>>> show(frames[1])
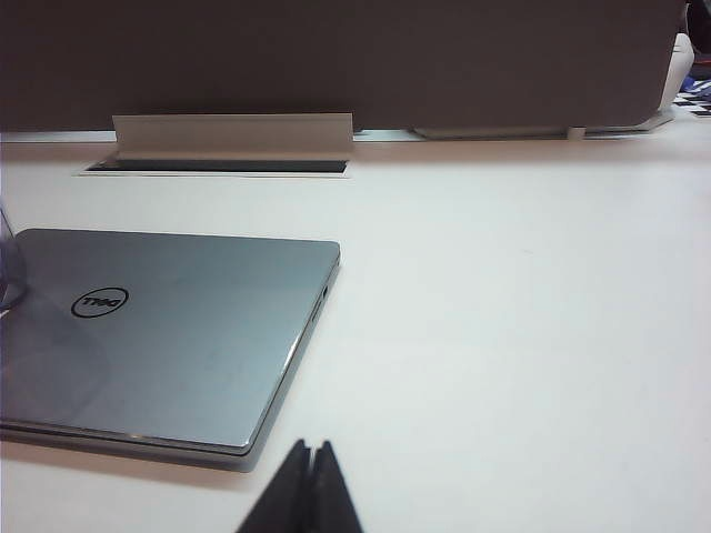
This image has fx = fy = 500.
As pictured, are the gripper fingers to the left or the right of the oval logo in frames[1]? Right
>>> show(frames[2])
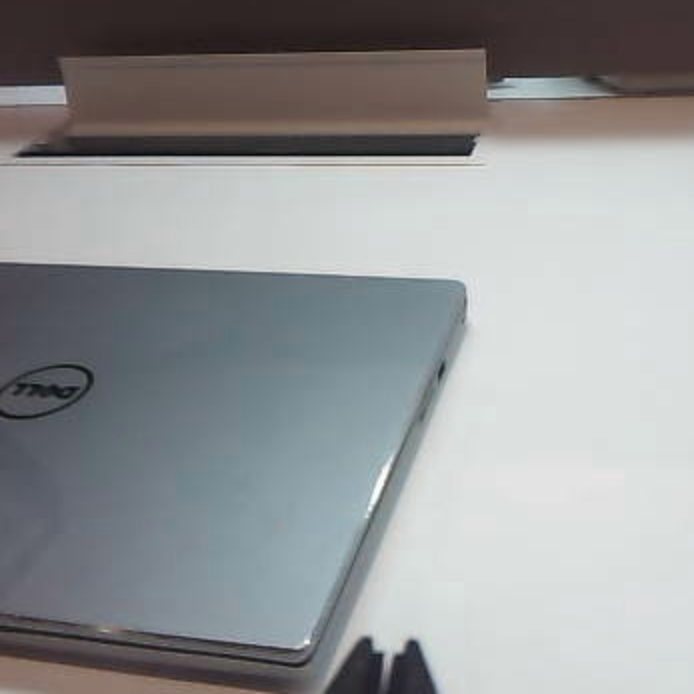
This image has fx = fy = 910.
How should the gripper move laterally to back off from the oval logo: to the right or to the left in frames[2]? Right
